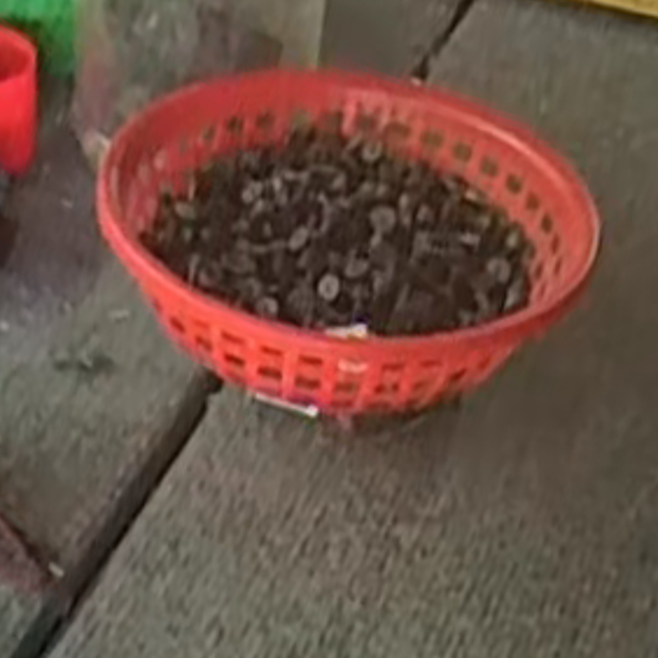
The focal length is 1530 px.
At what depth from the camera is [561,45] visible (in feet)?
2.90

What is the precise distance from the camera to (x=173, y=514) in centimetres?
56.4

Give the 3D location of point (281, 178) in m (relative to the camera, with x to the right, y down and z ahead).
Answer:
(-0.021, -0.066, 0.681)

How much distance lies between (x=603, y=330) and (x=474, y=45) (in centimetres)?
25.9

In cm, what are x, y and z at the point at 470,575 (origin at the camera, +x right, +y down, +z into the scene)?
(5.1, 9.0, 56.3)

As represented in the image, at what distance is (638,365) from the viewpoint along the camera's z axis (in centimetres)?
66.7

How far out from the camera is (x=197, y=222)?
2.095ft

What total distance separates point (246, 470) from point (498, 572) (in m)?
0.10

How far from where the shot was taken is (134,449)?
588 mm

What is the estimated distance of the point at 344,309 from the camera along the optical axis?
0.62 meters

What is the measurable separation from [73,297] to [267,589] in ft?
0.63

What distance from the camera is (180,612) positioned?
1.722ft

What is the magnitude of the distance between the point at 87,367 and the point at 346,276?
0.11 metres

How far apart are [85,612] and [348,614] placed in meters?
0.09

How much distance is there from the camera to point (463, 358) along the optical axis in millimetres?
572

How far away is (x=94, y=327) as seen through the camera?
25.53 inches

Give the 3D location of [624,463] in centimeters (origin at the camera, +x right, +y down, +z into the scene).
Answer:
(11.5, 5.3, 61.8)

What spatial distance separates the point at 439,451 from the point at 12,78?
0.30 m
